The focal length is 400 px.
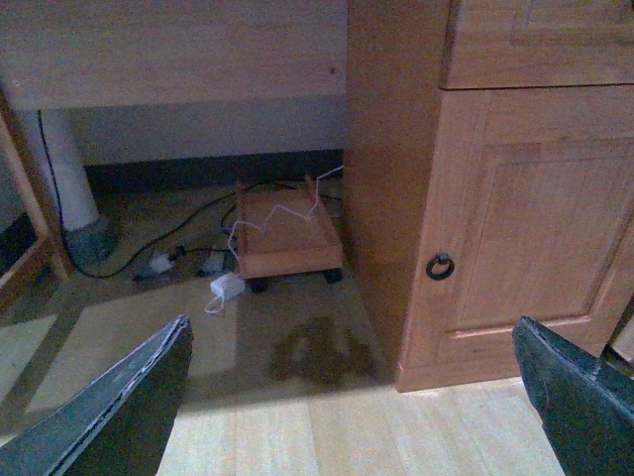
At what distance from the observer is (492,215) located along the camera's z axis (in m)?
0.543

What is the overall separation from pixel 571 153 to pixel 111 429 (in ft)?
1.935

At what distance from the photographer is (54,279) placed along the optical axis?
0.997 meters

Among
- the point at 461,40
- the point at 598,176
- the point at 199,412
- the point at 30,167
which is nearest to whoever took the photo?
the point at 461,40

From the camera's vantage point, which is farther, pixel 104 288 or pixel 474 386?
pixel 104 288

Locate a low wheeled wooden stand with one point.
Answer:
(287, 232)

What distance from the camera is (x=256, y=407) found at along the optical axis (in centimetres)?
69.7

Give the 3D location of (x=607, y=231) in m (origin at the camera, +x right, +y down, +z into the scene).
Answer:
(0.434, -0.017, 0.583)

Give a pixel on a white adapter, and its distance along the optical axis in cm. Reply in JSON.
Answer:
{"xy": [227, 287], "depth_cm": 92.5}

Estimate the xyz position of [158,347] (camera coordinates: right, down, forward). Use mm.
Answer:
(-34, 22, 84)

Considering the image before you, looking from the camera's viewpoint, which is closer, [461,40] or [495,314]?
[461,40]

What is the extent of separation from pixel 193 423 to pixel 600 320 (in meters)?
0.727

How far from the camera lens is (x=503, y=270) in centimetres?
59.6

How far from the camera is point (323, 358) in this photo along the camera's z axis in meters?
0.780

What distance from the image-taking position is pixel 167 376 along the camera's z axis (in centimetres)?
8.6

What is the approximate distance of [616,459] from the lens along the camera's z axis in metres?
0.071

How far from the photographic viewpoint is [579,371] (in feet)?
0.255

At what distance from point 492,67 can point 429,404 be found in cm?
54.1

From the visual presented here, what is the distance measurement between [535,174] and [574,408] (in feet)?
1.677
